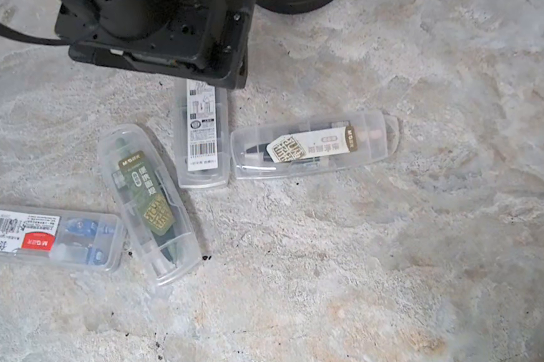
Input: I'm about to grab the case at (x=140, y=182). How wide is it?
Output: Maybe 4.8 centimeters.
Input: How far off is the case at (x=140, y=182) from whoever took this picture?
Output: Maybe 35.6 centimeters.
